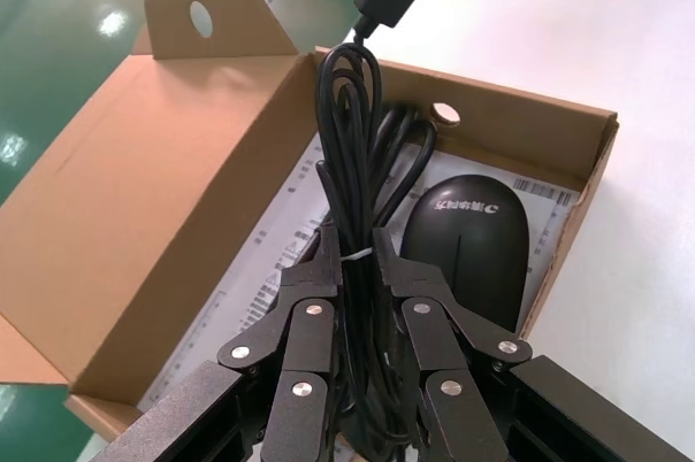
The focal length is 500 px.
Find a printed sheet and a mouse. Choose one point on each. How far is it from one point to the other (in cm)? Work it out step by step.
Printed sheet: pixel (282, 241), depth ~ 30.7 cm
Mouse: pixel (467, 241), depth ~ 23.6 cm
Gap in the image plane ~ 9.3 cm
Depth gap = 30.7 - 23.6 = 7.1 cm
Total distance = sqrt(gap in the image plane**2 + depth gap**2) = sqrt(9.3**2 + 7.1**2) = 11.7 cm
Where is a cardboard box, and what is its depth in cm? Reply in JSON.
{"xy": [570, 138], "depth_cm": 24.4}
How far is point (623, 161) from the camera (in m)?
0.266
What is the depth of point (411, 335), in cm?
11.0
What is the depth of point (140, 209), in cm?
28.6
